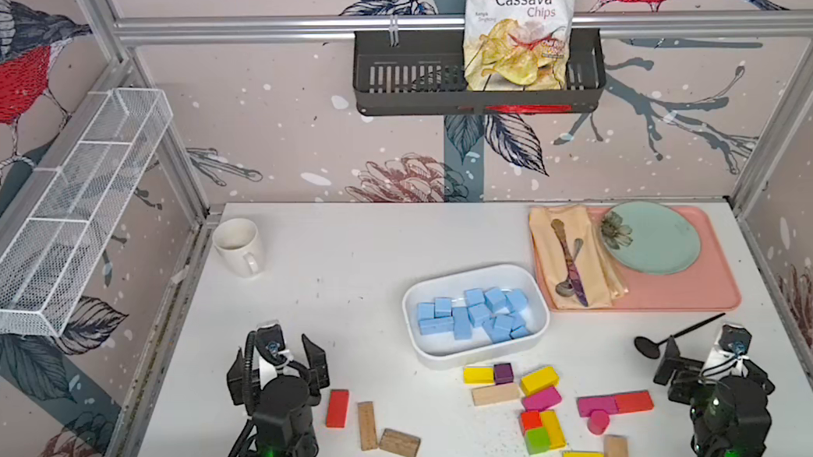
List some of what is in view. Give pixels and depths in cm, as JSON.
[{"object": "Chuba cassava chips bag", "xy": [518, 19], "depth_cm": 86.4}, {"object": "white ceramic mug", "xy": [235, 238], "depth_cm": 107.5}, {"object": "wooden block", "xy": [616, 447], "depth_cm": 86.8}, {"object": "red block", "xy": [635, 401], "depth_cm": 92.2}, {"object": "green block", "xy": [538, 438], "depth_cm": 88.6}, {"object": "green ceramic plate", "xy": [652, 238], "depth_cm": 115.0}]
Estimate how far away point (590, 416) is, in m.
0.91
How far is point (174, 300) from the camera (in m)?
1.13
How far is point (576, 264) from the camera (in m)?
1.11
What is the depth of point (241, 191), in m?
1.24
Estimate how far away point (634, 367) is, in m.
0.98
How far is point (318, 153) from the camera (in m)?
1.18
